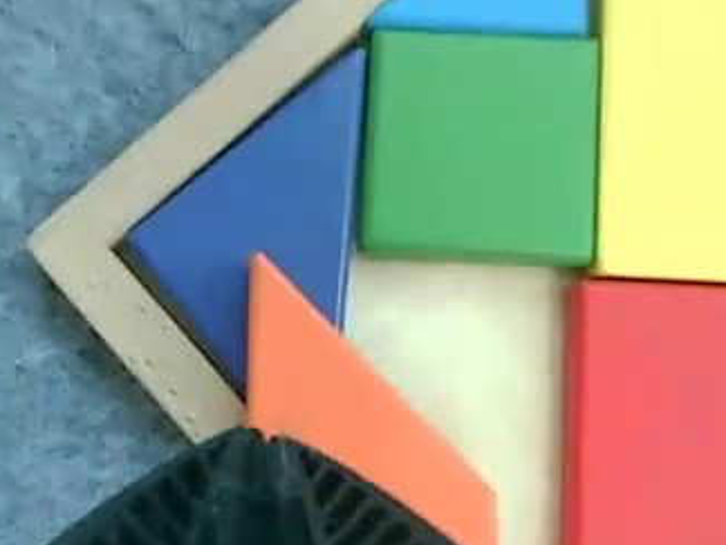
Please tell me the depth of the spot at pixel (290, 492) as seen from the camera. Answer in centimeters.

11.5 centimeters.

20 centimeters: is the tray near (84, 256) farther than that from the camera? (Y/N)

N.

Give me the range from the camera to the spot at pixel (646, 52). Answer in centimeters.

15.9 centimeters.

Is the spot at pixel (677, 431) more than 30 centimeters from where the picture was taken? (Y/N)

N.

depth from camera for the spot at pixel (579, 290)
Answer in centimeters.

15.5 centimeters.

